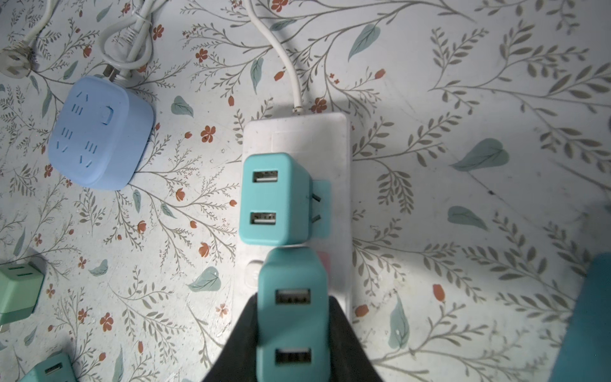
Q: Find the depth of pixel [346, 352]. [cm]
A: Approximately 6.5 centimeters.
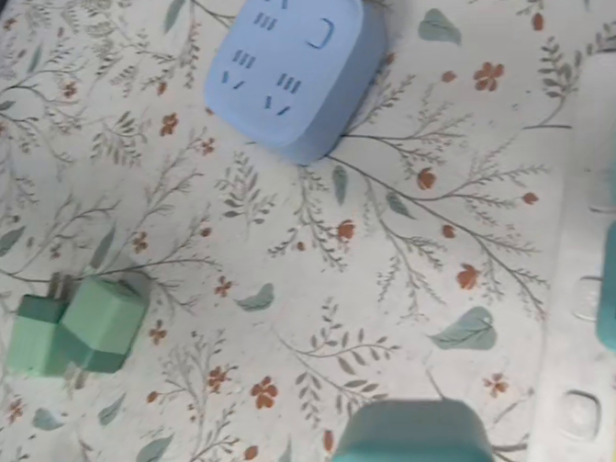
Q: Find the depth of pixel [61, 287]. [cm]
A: Approximately 47.1 centimeters.
